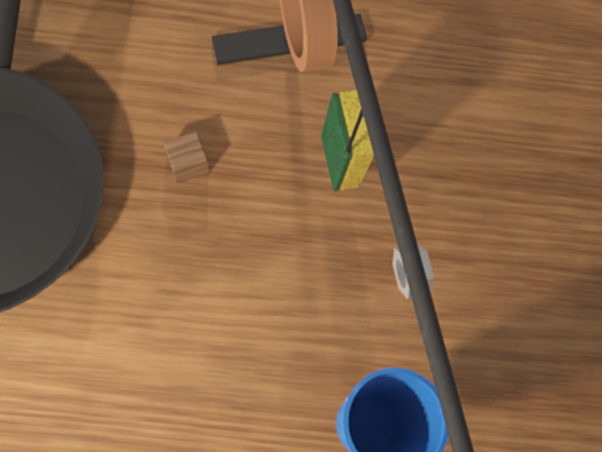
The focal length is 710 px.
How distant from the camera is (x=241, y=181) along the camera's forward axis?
704 millimetres

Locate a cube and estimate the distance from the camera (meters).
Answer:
[187,157], 0.672 meters

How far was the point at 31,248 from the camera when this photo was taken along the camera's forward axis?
2.181 feet

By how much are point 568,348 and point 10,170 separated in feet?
1.847

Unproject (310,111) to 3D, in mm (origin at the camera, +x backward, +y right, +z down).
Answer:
(-731, 10, -118)

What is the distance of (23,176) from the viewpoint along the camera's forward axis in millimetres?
683

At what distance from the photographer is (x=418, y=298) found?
444 mm

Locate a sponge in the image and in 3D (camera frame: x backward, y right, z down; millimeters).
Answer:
[337,142], at (-606, 32, -71)

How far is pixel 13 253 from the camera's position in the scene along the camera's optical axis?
662 millimetres

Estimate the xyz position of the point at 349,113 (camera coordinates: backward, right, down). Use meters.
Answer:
(-0.592, 0.040, -0.094)

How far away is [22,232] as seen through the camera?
66.8 centimetres

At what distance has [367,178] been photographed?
2.348 ft

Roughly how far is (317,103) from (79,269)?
28.7 centimetres

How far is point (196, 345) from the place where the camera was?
2.153 ft

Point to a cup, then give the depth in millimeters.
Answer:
[394, 423], 544 millimeters
